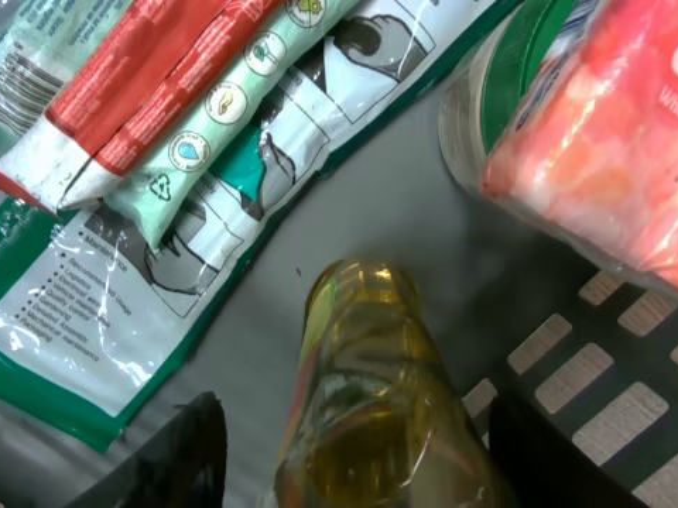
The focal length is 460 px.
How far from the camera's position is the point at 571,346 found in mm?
151

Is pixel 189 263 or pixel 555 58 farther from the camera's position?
pixel 189 263

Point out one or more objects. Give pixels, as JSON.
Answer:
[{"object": "yellow bottle", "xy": [369, 369]}]

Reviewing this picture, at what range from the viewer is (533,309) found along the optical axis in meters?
0.18

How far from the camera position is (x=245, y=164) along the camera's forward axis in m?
0.16

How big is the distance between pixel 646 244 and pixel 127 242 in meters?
0.16

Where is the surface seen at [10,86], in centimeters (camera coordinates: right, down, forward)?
(-9.3, -4.8, 13.6)

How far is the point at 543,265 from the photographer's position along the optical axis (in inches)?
7.16

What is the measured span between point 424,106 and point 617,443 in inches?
4.91

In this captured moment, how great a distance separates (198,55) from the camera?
13.0 cm

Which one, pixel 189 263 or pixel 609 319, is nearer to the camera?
pixel 609 319

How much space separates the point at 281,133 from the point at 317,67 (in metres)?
0.03

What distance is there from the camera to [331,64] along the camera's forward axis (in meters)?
0.15

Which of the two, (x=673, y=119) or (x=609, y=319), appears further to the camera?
(x=609, y=319)

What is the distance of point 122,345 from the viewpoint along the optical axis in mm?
182

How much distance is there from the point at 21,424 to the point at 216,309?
0.10 metres

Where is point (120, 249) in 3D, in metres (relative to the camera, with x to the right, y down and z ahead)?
(-0.080, -0.002, 0.175)

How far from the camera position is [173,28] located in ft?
0.42
